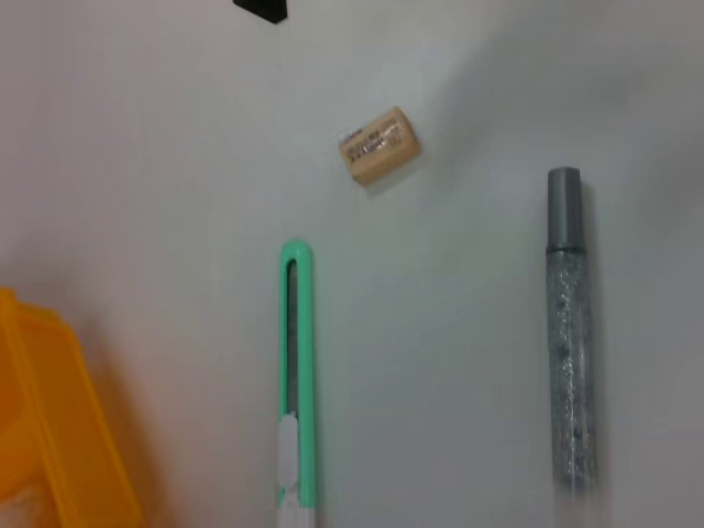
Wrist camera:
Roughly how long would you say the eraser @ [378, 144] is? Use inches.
1.3
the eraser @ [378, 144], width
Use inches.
0.9
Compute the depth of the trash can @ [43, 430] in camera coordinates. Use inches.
10.7
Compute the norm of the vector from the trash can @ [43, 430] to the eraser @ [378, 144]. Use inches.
7.2
